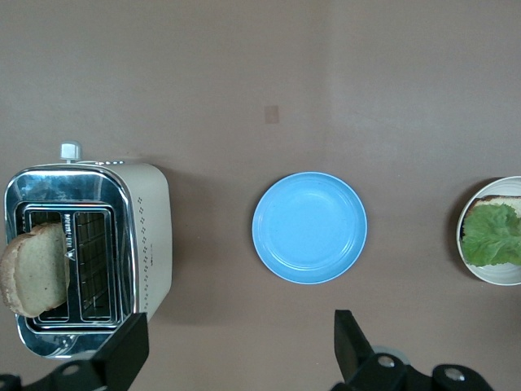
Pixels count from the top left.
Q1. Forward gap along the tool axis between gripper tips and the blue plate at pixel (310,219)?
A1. 0.395 meters in the pointing direction.

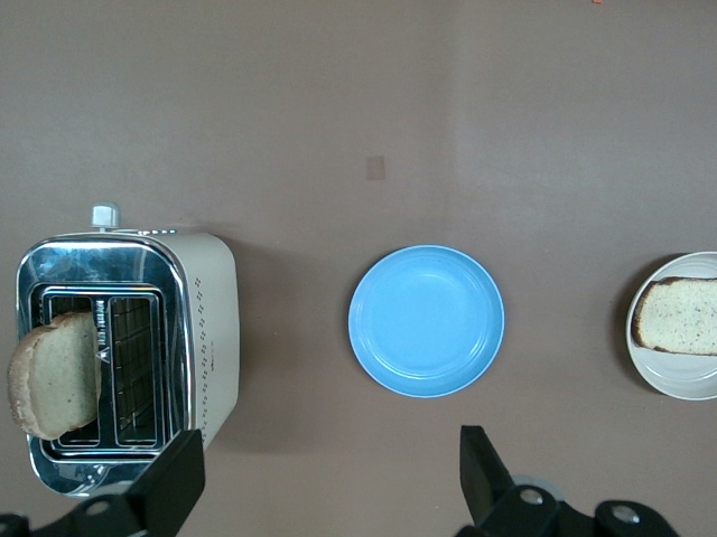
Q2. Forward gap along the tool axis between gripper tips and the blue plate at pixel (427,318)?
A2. 0.402 meters in the pointing direction.

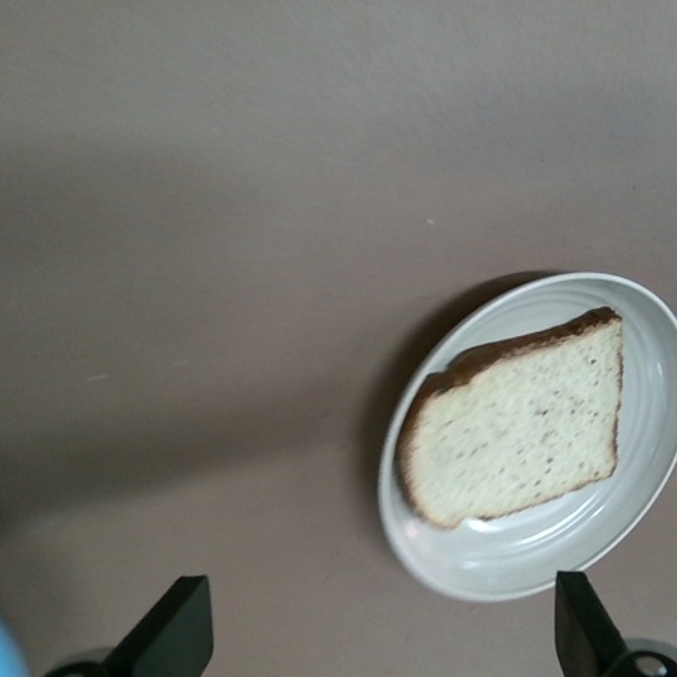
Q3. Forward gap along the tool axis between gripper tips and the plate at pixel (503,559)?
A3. 0.182 meters in the pointing direction.

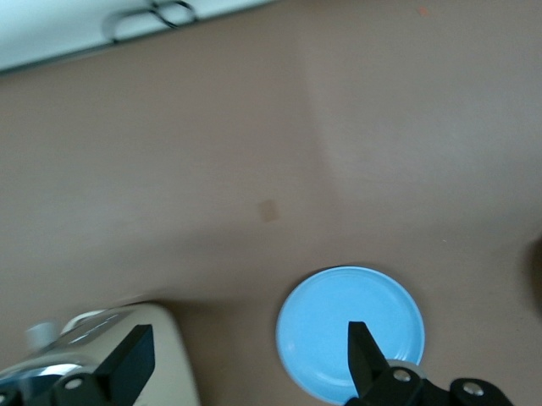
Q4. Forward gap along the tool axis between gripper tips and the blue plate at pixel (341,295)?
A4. 0.291 meters in the pointing direction.

